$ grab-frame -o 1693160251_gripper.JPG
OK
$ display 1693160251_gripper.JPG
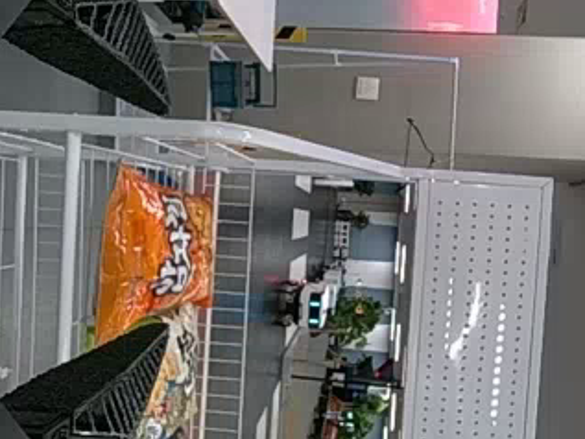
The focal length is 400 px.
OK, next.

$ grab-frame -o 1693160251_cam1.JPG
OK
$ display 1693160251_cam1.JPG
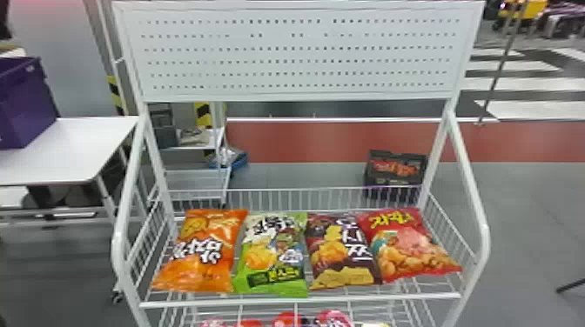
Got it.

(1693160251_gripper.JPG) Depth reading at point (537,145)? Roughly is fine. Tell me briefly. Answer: Seen from the camera, point (537,145) lies at a depth of 201 cm.
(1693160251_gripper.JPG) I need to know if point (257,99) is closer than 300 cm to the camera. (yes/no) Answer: yes
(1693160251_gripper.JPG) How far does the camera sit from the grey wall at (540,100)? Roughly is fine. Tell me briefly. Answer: From where the picture was taken, the grey wall at (540,100) is about 201 cm away.
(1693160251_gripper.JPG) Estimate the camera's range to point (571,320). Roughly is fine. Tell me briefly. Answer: Looking through the camera, point (571,320) is about 260 cm away.
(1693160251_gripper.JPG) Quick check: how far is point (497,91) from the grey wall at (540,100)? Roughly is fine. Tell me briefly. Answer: A straight line from point (497,91) to the grey wall at (540,100) would be 23 cm long.
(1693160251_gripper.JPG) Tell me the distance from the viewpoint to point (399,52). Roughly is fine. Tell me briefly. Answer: Point (399,52) is at a depth of 216 cm.
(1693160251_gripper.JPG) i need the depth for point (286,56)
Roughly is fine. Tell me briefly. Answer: Measured from the camera, point (286,56) is 229 cm away.
